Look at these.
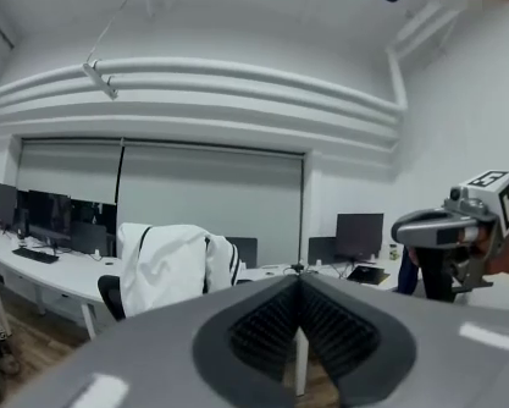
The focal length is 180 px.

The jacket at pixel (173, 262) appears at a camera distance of 0.40 m.
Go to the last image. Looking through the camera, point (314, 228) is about 1.53 m away.
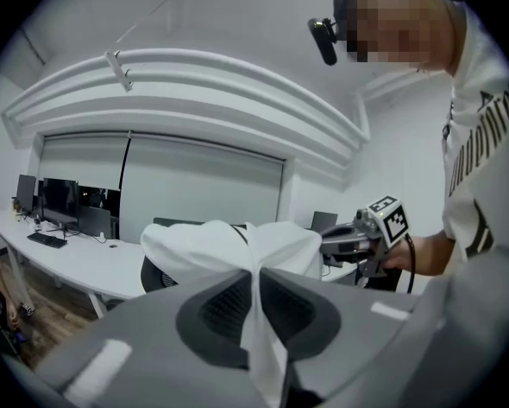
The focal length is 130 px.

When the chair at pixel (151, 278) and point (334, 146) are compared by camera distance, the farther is point (334, 146).
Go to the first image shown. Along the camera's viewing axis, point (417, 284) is 0.82 m out.
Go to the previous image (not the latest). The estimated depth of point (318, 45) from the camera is 1.45 m.
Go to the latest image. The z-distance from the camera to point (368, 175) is 1.40 m.
